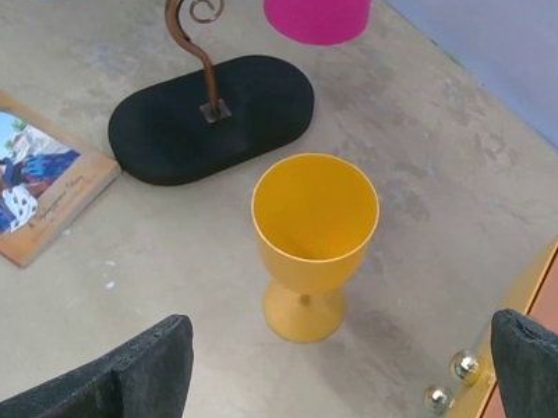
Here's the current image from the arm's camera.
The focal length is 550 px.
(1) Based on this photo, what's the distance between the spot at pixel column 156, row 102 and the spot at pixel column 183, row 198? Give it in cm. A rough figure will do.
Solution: 11
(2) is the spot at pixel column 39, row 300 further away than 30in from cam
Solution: no
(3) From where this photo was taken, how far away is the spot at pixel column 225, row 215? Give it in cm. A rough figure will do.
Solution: 55
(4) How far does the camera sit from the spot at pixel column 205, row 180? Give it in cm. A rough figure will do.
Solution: 57
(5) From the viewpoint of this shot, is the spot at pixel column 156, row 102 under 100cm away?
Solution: yes
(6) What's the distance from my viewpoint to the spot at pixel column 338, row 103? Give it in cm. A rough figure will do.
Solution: 63
